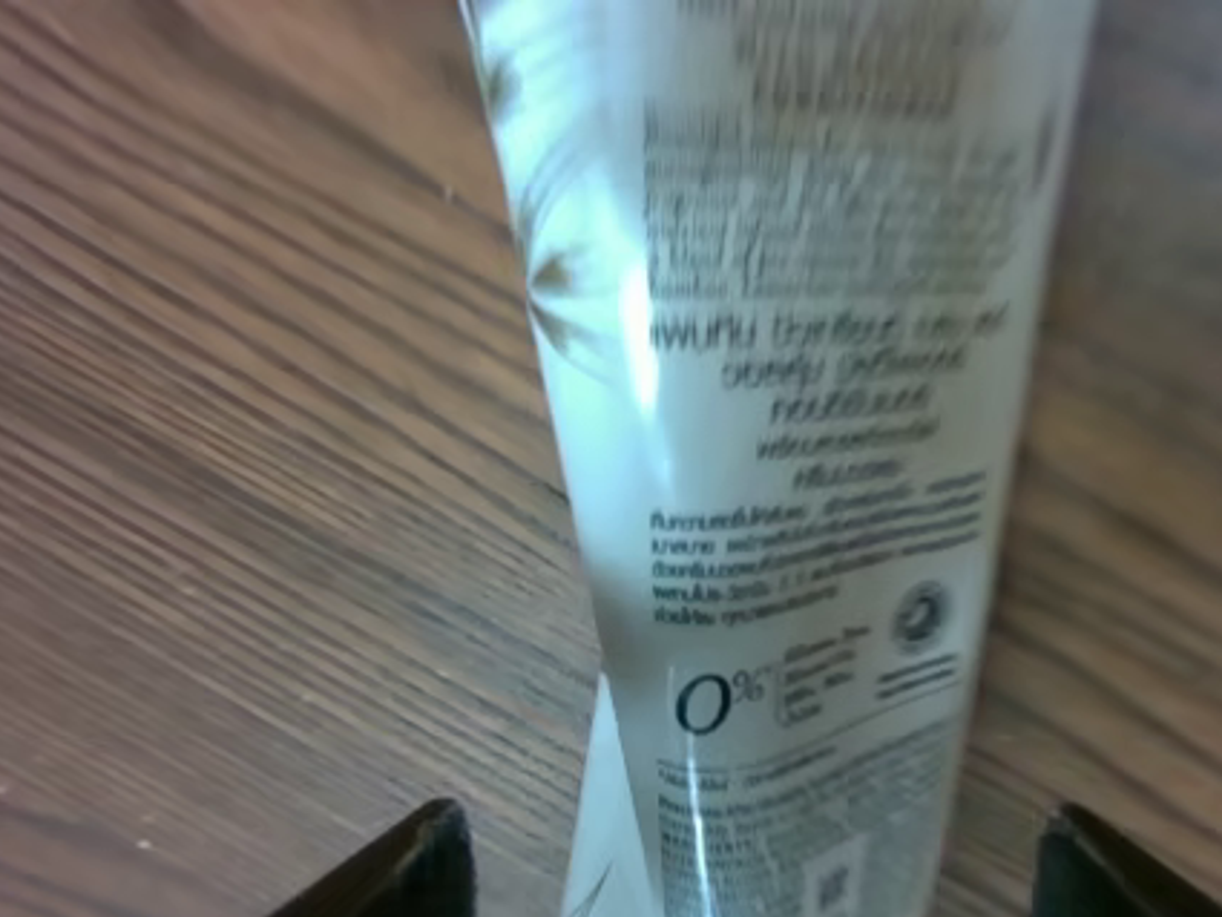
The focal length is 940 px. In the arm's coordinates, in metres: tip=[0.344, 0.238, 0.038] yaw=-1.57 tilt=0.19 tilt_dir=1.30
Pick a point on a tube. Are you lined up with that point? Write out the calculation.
Tube: pixel (786, 156)
Where the gripper would land: (745, 855)
Error right in the image ~ 0.003 m
Error up in the image ~ 0.067 m
Image right, in the arm's axes = (cos(yaw), sin(yaw)) = (cos(-1.57), sin(-1.57)) = (0.001, -1.000)
Image up, in the arm's axes = (-sin(yaw), cos(yaw)) = (1.000, 0.001)
Move = error right * image right + error up * image up = 0.003 * (0.001, -1.000) + 0.067 * (1.000, 0.001) = (0.067, -0.003) m
Goal = tip + move = (0.344, 0.238) + (0.067, -0.003) = (0.411, 0.235) m
Length of the move = sqrt(0.067**2 + (-0.003)**2) = 0.067 m
Lined up (within 0.02 m)? 0.067 >= 0.02, so no
